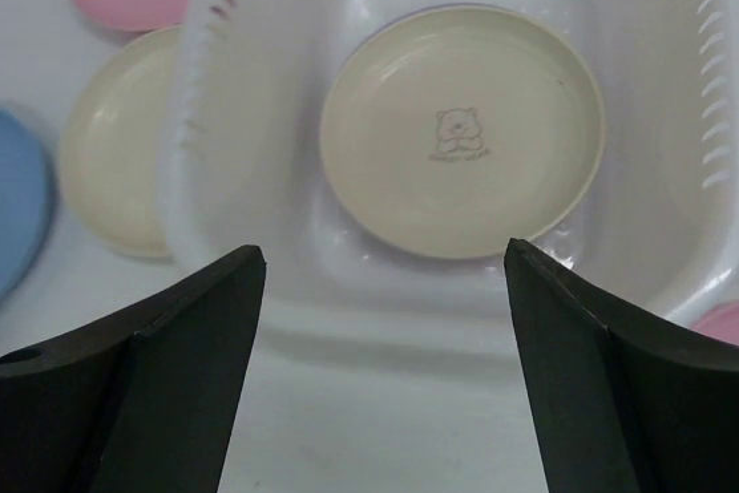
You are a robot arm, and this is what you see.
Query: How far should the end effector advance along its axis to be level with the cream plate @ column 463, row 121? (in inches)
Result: Still 8.1 inches.
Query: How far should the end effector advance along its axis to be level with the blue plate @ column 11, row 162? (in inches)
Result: Still 8.8 inches.
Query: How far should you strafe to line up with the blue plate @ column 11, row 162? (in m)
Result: From here, 0.330 meters to the left.
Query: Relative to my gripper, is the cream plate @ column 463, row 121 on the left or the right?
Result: Right.
